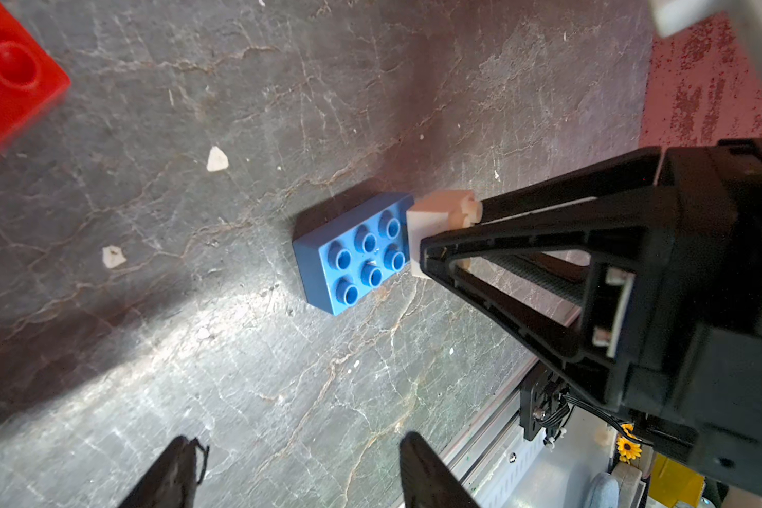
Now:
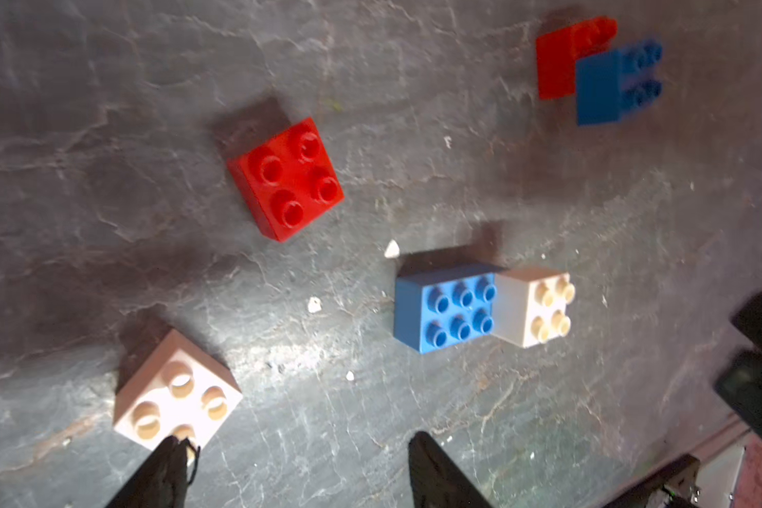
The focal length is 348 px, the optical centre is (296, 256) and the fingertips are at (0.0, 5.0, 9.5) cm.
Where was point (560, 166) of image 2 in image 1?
[421, 23]
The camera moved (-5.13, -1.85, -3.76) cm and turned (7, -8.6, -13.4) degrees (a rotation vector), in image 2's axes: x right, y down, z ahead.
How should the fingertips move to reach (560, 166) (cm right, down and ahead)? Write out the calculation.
Match in image 1: (421, 23)
Lens distortion: small, but non-square pixels can throw off triangulation
Depth ≈ 22.0 cm
Right of the camera ≈ 16.7 cm
Down from the camera ≈ -5.3 cm
From the fingertips = (right, down, depth) - fingertips = (16.7, -5.3, 22.0) - (0.0, 5.0, 9.5) = (16.7, -10.3, 12.5) cm
Between the fingers? no
